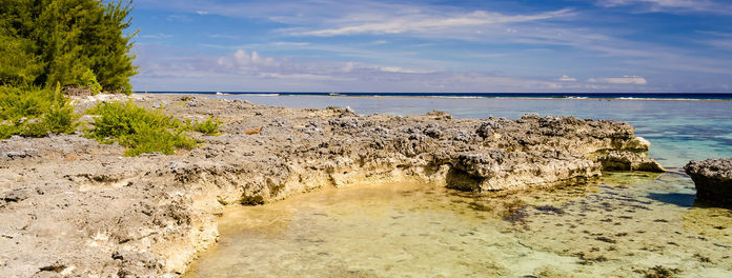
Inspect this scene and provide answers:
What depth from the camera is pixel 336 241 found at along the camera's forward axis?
18.0 ft

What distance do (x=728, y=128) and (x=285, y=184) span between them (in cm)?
2429

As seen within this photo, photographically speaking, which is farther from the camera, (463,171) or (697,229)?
(463,171)

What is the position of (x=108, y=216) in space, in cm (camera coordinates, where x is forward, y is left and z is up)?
(449, 280, -84)

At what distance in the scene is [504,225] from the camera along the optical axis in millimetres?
6230

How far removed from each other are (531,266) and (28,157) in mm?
7572

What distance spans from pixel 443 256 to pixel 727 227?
464cm

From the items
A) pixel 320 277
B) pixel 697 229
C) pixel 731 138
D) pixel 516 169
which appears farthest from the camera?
pixel 731 138

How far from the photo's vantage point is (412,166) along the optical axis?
893 cm

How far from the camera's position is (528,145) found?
1036cm

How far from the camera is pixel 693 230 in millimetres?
6156

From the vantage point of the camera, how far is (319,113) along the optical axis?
15.2 metres

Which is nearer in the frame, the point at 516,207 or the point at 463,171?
the point at 516,207

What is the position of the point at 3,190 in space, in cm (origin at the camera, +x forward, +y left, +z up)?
(494, 435, -61)

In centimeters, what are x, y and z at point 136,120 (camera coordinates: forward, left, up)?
(878, 490, 39)

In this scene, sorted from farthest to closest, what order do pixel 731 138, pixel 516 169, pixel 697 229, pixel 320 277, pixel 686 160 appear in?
pixel 731 138 → pixel 686 160 → pixel 516 169 → pixel 697 229 → pixel 320 277

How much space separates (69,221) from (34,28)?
41.4 ft

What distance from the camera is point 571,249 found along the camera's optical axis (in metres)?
5.37

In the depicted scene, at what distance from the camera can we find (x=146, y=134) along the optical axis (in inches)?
314

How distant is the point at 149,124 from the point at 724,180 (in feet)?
36.9

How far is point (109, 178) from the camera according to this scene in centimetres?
576

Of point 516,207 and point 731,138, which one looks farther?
point 731,138

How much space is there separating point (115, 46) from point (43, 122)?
1077 centimetres
